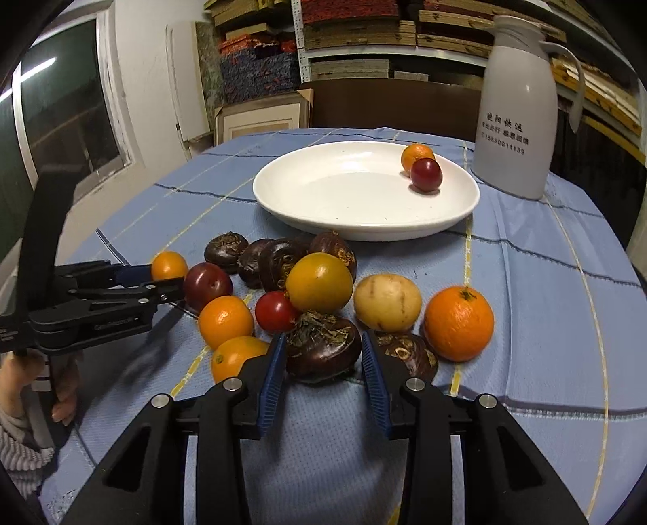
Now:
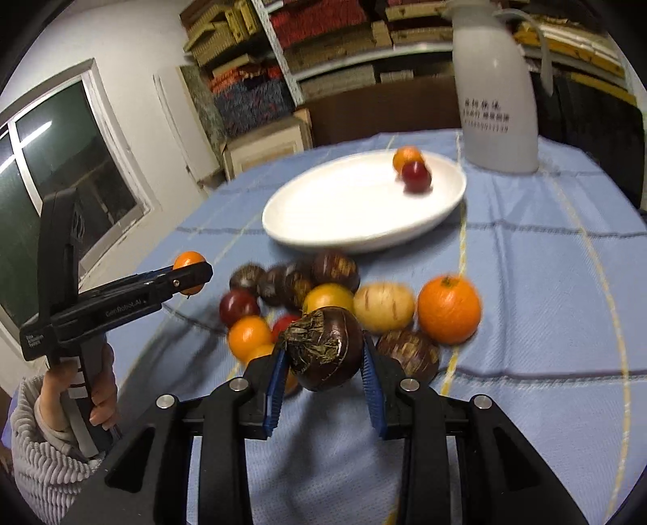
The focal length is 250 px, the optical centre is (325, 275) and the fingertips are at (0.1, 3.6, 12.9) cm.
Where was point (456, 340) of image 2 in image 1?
[464, 358]
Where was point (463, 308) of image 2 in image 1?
[479, 325]
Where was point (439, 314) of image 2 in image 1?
[453, 327]
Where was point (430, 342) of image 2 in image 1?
[428, 348]
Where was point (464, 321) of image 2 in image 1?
[478, 339]
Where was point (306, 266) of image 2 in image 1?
[299, 247]
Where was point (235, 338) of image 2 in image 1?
[208, 320]
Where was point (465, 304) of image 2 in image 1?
[482, 322]
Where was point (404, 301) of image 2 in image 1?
[413, 296]
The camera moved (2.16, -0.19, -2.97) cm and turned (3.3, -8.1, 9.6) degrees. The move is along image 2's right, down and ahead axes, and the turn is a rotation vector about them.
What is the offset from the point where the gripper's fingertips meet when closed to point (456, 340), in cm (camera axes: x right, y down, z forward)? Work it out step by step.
In image 1: (464, 358)
Lens distortion: too large to triangulate
Depth ≈ 13.7 cm
Right of the camera ≈ 8.2 cm
Down from the camera ≈ 4.1 cm
From the fingertips = (right, down, depth) - fingertips = (8.2, 4.1, 13.7) - (0.1, 3.6, 12.9) = (8.1, 0.5, 0.8) cm
Between the fingers? no
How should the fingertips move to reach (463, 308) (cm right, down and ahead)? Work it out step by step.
In image 1: (479, 325)
Lens distortion: too large to triangulate
Depth ≈ 13.0 cm
Right of the camera ≈ 8.1 cm
Down from the camera ≈ 2.0 cm
From the fingertips = (right, down, depth) - fingertips = (8.1, 2.0, 13.0) - (0.1, 3.6, 12.9) = (8.0, -1.6, 0.1) cm
Between the fingers? no
